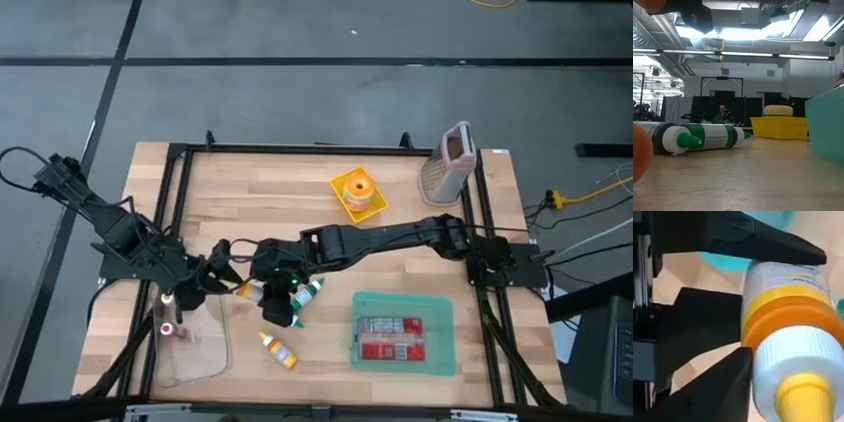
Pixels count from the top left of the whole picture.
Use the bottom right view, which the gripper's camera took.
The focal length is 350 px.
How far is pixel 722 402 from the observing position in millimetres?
71

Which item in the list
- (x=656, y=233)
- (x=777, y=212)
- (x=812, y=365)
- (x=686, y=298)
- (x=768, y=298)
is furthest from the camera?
(x=777, y=212)

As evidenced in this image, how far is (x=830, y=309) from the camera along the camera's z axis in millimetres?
112

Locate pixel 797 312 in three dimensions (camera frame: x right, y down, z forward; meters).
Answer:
(0.019, -0.001, 0.108)

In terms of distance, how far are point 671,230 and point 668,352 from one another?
5.6 cm

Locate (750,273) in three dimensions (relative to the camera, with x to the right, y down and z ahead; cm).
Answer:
(0.6, -1.9, 15.3)

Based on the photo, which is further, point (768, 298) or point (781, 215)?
point (781, 215)

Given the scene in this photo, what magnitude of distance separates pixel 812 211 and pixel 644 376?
0.314 m

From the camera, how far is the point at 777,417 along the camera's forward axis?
96 millimetres

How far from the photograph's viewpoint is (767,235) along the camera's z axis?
0.149 m

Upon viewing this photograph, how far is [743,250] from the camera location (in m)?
0.148

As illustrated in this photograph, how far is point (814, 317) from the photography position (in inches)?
4.17

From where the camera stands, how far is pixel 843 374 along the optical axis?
0.092 metres

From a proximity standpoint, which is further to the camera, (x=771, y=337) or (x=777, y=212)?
(x=777, y=212)

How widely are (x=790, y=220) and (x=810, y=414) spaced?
0.381 metres

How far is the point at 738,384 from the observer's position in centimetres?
8.4

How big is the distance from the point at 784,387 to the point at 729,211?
0.094 metres

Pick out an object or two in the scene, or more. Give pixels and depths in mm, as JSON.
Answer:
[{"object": "yellow food-colouring bottle", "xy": [794, 360], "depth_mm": 92}]
